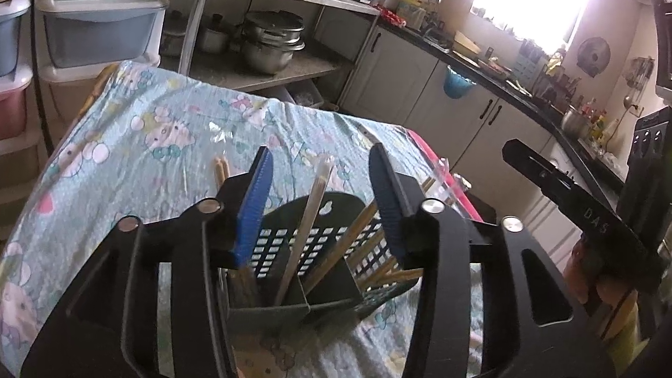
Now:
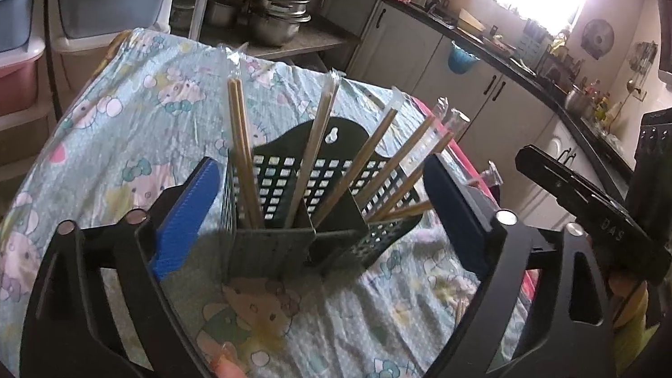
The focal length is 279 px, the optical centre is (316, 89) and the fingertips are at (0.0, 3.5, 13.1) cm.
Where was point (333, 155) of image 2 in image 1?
[327, 224]
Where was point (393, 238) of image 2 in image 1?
[389, 297]
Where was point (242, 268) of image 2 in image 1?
[237, 330]
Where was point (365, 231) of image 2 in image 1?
[361, 299]
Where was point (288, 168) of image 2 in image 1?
[281, 238]
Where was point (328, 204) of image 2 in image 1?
[321, 267]
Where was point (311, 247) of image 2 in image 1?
[305, 316]
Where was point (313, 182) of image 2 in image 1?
[307, 247]
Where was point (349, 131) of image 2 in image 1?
[345, 202]
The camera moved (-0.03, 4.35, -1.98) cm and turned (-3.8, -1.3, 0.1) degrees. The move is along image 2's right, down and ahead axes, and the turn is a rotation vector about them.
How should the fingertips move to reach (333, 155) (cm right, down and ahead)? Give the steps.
Same point in image 1: (327, 224)
Lens distortion: too large to triangulate
Depth by eye ≈ 25.5 cm
Right of the camera ≈ 1.5 cm
Down from the camera ≈ 6.2 cm
Offset = (right, down, depth) - fingertips = (1.5, 6.2, 25.5) - (0.0, 3.5, 13.1) = (1.5, 2.7, 12.4) cm
If I closed now, would that point be between the fingertips? no
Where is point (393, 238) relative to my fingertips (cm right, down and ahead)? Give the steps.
Same point in image 1: (389, 297)
Lens distortion: too large to triangulate
Depth by eye ≈ 24.6 cm
Right of the camera ≈ 7.8 cm
Down from the camera ≈ 15.2 cm
Offset = (right, down, depth) - fingertips = (7.8, 15.2, 24.6) - (0.0, 3.5, 13.1) = (7.8, 11.7, 11.5) cm
If I closed now, would that point be between the fingertips? no
